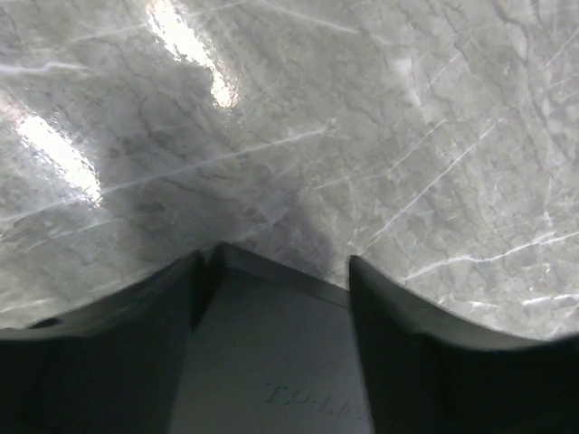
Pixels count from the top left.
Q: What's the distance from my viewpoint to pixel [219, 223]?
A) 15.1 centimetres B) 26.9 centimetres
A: A
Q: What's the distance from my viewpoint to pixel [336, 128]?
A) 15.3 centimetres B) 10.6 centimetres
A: A
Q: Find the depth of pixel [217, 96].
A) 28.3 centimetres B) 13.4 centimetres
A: B
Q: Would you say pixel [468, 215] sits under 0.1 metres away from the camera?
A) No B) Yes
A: A
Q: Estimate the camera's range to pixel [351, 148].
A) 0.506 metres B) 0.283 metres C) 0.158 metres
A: C
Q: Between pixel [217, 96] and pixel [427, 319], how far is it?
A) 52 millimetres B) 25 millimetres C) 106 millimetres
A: C
